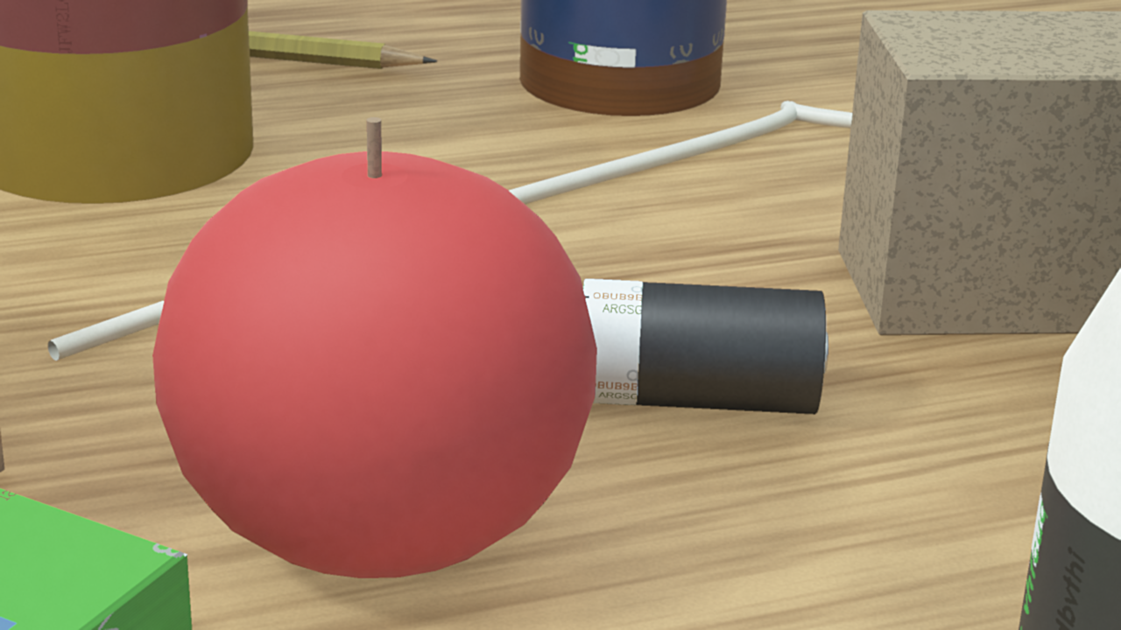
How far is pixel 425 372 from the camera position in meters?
0.317

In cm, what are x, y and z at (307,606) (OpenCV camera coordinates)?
(-4.5, 5.2, 34.9)

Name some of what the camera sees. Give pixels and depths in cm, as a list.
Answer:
- battery (708, 346): 40.1 cm

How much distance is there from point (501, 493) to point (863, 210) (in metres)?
0.163

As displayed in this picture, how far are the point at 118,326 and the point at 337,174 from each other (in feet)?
0.380

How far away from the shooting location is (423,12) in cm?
64.7

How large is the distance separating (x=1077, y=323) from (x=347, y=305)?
0.203 m

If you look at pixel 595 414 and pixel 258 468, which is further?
pixel 595 414

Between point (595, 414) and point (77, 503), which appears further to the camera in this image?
point (595, 414)

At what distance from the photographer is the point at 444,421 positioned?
32.0 centimetres

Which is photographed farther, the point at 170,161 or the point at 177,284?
the point at 170,161

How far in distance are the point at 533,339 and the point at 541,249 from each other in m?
0.019

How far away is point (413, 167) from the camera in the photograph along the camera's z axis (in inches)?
13.53

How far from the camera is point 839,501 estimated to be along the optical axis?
386 mm

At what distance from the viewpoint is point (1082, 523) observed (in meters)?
0.242

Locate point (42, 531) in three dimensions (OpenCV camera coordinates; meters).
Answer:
(-0.080, 0.033, 0.304)

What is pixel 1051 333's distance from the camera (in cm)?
45.3

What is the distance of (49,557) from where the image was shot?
29.8 centimetres
